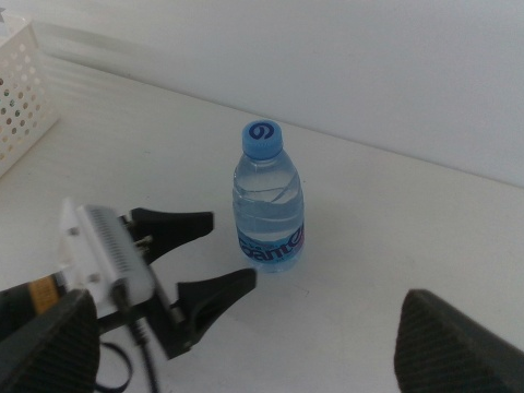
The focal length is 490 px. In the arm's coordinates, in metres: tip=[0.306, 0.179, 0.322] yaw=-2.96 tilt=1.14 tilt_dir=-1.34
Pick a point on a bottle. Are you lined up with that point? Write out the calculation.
Bottle: pixel (270, 207)
Spot straight below the gripper: below the picture
Gap right in the picture ~ 0.015 m
Gap up in the picture ~ 0.221 m
Picture right, in the arm's axes = (cos(yaw), sin(yaw)) = (cos(-2.96), sin(-2.96)) = (-0.984, -0.181)
Picture up, in the arm's axes = (-sin(yaw), cos(yaw)) = (0.181, -0.984)
Move = gap right * picture right + gap up * picture up = 0.015 * (-0.984, -0.181) + 0.221 * (0.181, -0.984) = (0.025, -0.220) m
New position = tip + move = (0.306, 0.179) + (0.025, -0.220) = (0.331, -0.041) m
Distance to move = sqrt(0.025**2 + (-0.220)**2) = 0.221 m
Lined up (within 0.02 m)? 0.221 >= 0.02, so no
